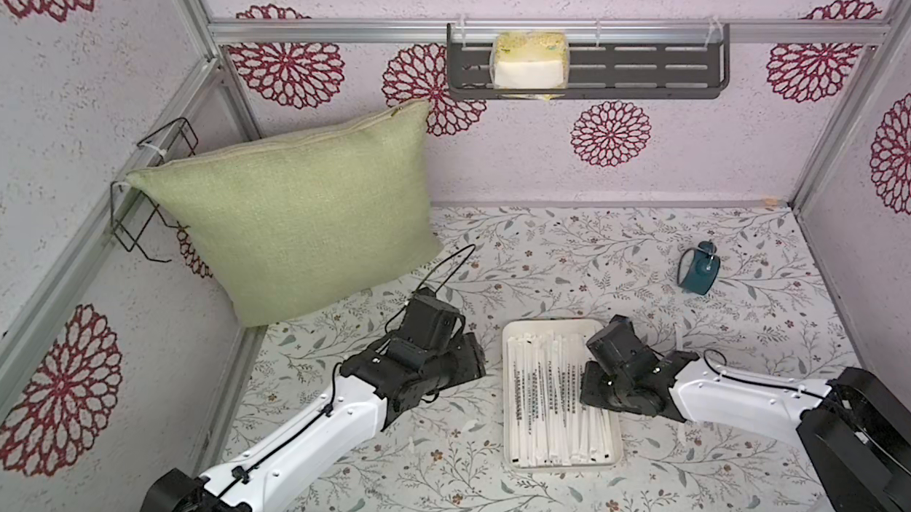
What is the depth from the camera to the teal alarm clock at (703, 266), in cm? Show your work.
Edge pixels: (695, 292), (711, 241)
Physical size ≈ 10.3 cm
Size in the image = √((711 − 695)² + (292 − 241)²) = 53 px
Focal length ≈ 540 px
Distance from the camera = focal length × physical size ÷ size in the image = 540 × 10.3 ÷ 53 = 104.9 cm
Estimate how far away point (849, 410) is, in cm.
51.7
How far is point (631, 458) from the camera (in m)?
0.879
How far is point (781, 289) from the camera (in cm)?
109.2
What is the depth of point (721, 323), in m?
1.043
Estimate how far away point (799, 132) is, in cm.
114.9
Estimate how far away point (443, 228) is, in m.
1.208
